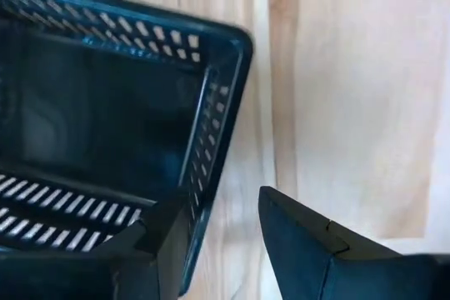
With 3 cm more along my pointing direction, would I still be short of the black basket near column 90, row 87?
yes
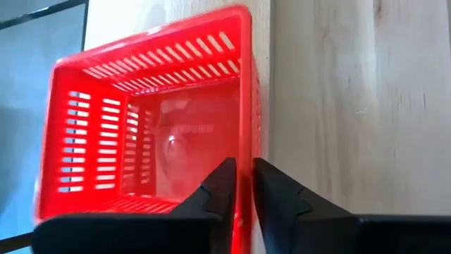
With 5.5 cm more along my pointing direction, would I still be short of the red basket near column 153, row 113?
yes
